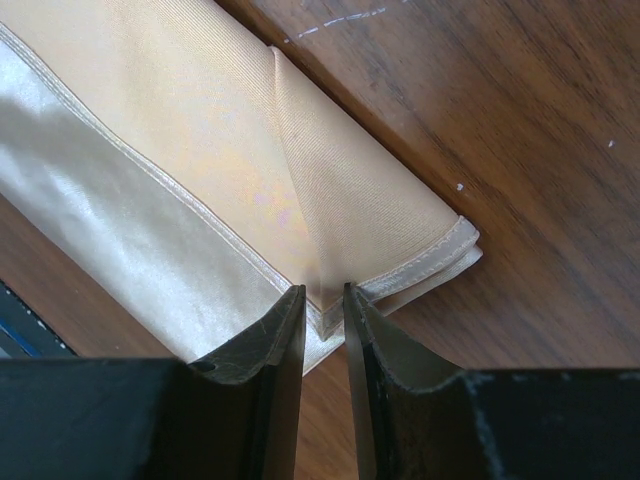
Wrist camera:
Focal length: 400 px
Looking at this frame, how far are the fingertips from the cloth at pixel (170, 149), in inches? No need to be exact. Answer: 3
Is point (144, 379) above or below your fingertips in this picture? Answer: below
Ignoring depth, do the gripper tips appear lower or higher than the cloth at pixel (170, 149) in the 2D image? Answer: lower
